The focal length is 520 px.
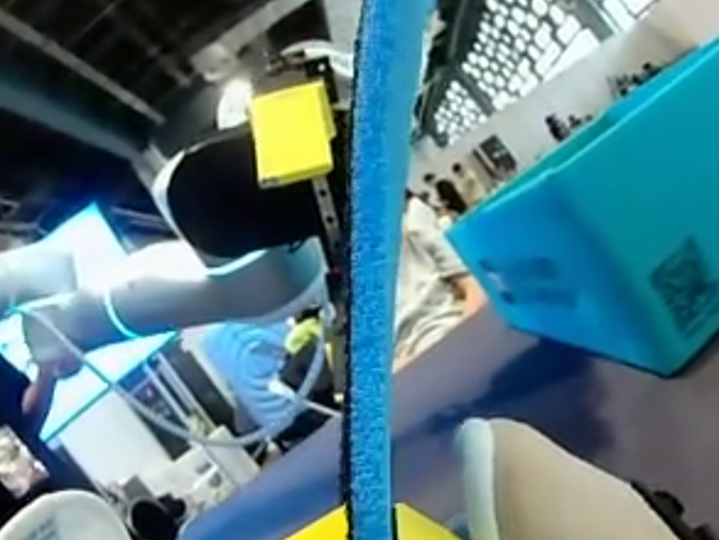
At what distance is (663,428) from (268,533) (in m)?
0.448

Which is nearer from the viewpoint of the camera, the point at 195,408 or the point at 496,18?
the point at 195,408

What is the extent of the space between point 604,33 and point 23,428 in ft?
26.518

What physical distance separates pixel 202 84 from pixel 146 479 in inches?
222.24

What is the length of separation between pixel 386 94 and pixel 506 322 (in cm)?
56.4

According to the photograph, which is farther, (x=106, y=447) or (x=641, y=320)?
(x=106, y=447)

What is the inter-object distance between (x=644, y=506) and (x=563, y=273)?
26.0 cm

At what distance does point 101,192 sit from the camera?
23.337 ft

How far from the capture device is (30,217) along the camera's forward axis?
645.0cm

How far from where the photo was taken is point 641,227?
0.259m

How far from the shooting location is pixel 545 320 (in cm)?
44.1

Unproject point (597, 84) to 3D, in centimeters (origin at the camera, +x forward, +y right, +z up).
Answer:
(686.9, 353.1, 287.1)

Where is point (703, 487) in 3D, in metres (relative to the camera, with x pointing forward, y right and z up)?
(0.170, 0.146, -0.089)

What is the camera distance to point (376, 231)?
70mm

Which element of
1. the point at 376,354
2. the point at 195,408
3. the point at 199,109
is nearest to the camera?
the point at 376,354

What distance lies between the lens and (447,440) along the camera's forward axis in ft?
1.407

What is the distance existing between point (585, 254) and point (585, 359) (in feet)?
0.430

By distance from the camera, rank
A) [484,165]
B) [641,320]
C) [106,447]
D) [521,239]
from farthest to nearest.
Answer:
[484,165] → [106,447] → [521,239] → [641,320]

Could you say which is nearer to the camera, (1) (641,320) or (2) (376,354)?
(2) (376,354)

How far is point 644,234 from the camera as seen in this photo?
0.259m

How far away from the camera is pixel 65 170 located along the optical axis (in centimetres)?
648.7

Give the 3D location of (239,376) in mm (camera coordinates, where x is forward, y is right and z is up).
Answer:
(3247, -785, -683)

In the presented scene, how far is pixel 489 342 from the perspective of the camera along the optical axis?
61.6 centimetres
